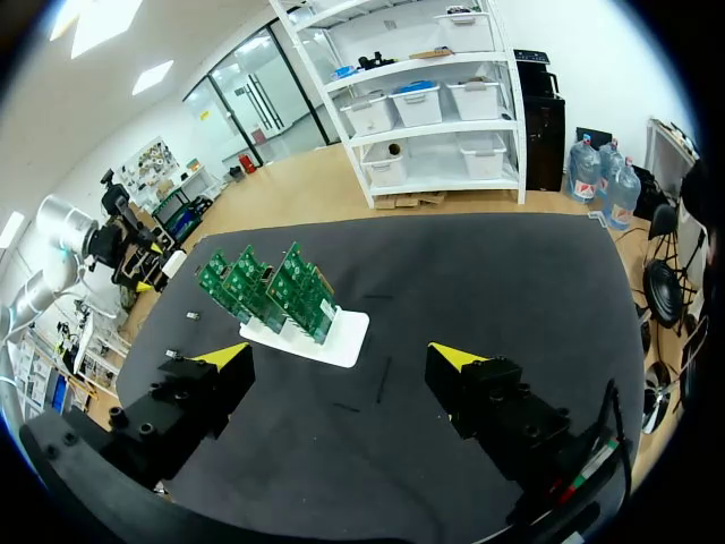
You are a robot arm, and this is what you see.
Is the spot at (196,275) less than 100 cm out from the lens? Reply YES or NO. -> YES.
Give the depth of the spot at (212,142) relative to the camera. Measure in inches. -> The spot at (212,142) sits about 156.5 in away.
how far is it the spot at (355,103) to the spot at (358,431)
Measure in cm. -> About 152.8 cm apart.
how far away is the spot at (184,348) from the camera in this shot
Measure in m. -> That's 0.420 m.
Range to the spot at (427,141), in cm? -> 167.2 cm or so.
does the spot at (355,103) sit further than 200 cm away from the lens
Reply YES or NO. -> NO.
